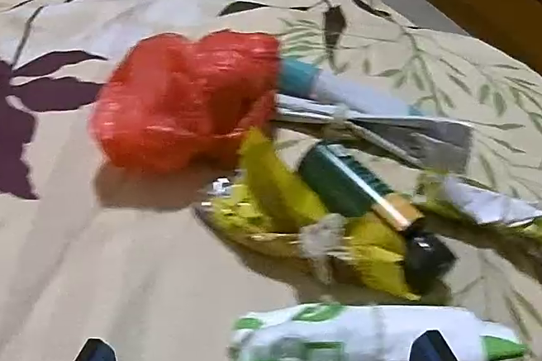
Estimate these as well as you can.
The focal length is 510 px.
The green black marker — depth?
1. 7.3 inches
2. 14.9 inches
1.
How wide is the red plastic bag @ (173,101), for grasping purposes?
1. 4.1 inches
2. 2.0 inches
2.
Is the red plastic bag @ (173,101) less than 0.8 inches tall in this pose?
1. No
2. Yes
1.
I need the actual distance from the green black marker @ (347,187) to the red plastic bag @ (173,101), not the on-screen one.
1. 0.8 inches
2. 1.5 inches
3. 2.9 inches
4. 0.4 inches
3.
